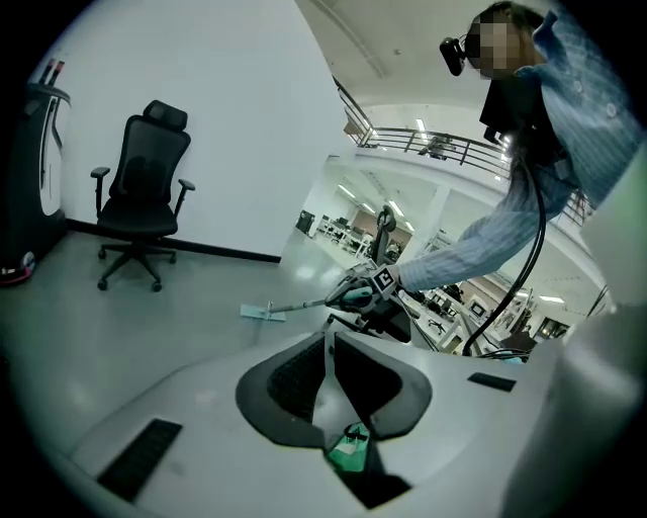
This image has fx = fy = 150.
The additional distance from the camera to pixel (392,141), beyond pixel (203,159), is 2.1 meters.
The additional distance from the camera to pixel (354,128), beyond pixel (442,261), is 3.1 meters.
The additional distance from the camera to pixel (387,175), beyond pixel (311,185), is 1.5 meters.
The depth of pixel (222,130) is 0.9 meters.
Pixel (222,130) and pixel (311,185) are 1.2 meters apart.
